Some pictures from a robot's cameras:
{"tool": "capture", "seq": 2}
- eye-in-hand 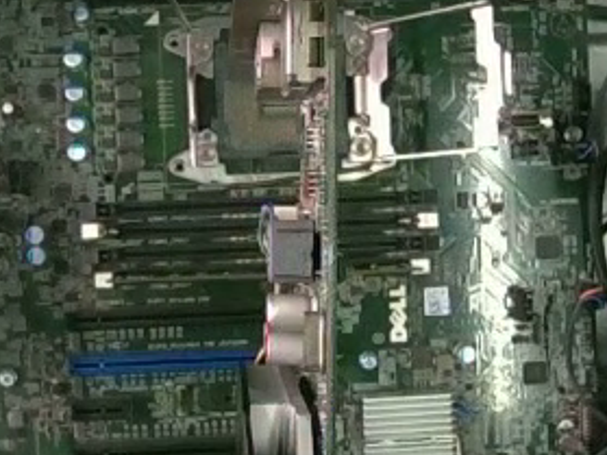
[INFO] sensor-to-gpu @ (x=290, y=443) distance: 5.4 inches
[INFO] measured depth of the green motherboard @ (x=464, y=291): 15.9 inches
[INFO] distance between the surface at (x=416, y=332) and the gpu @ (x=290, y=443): 10.6 inches
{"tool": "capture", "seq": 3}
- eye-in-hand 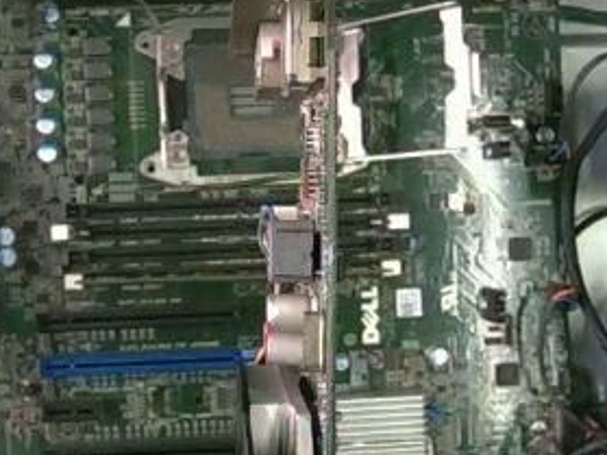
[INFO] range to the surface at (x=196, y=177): 15.3 inches
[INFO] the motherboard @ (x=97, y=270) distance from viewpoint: 15.1 inches
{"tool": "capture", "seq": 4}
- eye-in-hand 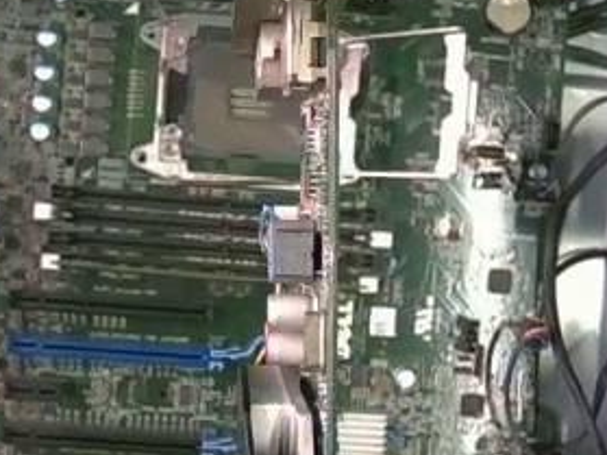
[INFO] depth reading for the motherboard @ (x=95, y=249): 15.1 inches
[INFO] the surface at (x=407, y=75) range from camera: 15.7 inches
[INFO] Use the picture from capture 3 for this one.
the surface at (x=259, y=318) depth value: 15.4 inches
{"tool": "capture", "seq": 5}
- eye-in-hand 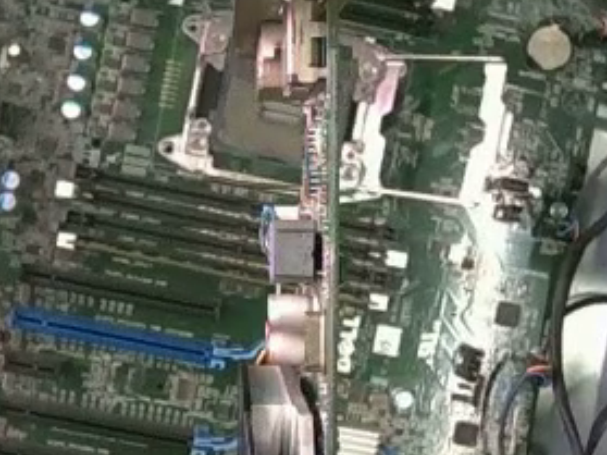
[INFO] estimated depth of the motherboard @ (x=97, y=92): 15.1 inches
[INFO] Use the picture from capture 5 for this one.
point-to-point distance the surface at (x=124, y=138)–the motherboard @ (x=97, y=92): 1.0 inches
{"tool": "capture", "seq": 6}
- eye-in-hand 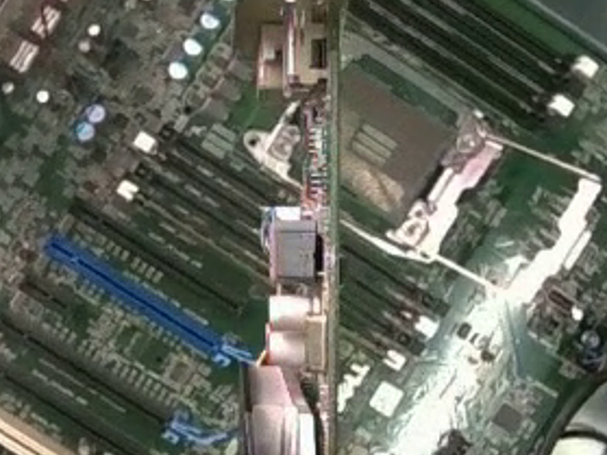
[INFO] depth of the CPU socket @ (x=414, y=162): 15.7 inches
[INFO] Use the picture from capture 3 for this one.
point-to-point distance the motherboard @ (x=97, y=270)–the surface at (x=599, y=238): 9.4 inches
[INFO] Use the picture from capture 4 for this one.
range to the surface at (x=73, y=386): 15.1 inches
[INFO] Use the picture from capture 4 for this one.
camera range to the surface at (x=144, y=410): 15.3 inches
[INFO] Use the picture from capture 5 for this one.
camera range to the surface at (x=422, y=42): 15.7 inches
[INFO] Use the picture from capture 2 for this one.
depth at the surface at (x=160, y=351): 15.2 inches
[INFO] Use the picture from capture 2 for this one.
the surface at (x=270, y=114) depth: 15.4 inches
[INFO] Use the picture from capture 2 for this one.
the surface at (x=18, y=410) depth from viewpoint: 15.1 inches
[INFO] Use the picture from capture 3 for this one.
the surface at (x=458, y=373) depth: 15.9 inches
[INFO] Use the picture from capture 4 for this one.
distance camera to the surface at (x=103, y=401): 15.2 inches
